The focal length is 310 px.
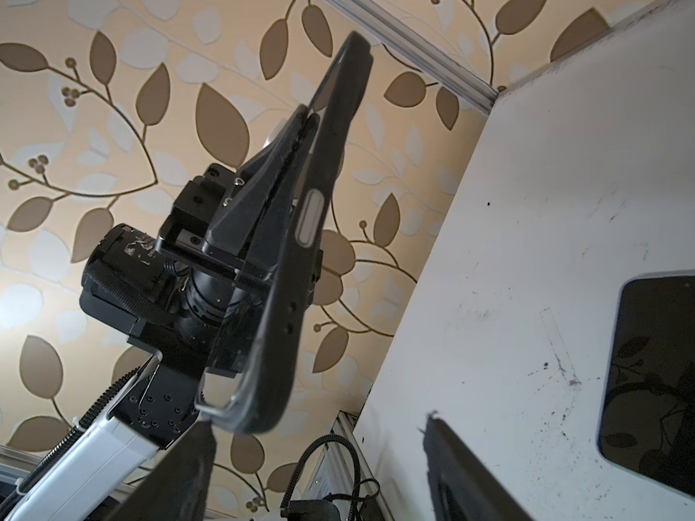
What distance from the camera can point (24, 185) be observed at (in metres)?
0.505

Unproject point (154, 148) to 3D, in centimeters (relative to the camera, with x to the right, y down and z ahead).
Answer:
(-36.7, -20.1, 56.4)

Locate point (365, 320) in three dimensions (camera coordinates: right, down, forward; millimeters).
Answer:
(38, 125, 710)

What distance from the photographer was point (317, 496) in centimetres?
63.3

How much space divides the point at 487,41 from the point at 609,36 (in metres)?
0.194

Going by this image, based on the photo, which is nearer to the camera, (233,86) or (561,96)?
(561,96)

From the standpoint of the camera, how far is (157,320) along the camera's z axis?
0.223 metres

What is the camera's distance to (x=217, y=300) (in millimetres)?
209

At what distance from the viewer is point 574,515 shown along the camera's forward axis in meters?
0.280

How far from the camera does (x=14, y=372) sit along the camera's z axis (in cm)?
52.1

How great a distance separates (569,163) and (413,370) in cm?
36.2

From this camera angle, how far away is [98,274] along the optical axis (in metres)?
0.205

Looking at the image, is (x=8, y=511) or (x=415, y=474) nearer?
(x=8, y=511)

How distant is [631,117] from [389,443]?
52.0 centimetres

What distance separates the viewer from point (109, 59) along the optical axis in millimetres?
533

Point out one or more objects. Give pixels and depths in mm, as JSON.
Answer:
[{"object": "phone", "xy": [674, 383], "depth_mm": 256}]

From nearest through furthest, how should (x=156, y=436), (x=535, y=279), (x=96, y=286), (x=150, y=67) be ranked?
(x=96, y=286), (x=156, y=436), (x=535, y=279), (x=150, y=67)

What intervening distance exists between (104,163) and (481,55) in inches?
29.72
